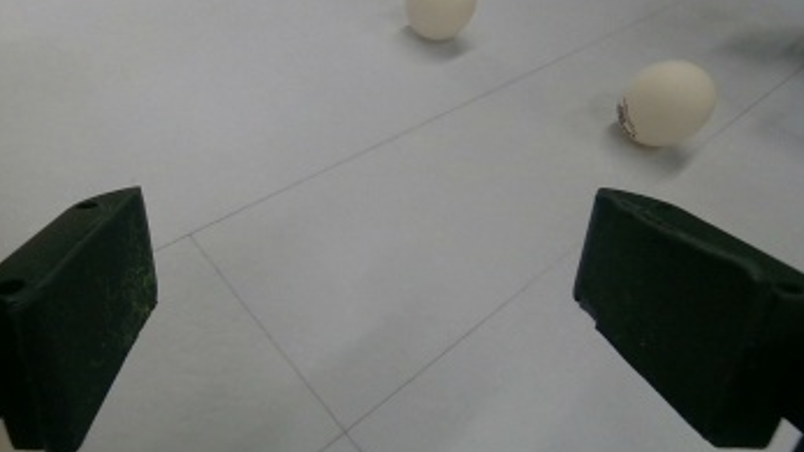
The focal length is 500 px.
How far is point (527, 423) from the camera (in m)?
0.158
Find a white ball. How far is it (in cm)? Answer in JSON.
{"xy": [666, 107], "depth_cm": 23.0}
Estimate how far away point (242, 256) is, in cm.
18.5
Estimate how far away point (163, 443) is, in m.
0.141
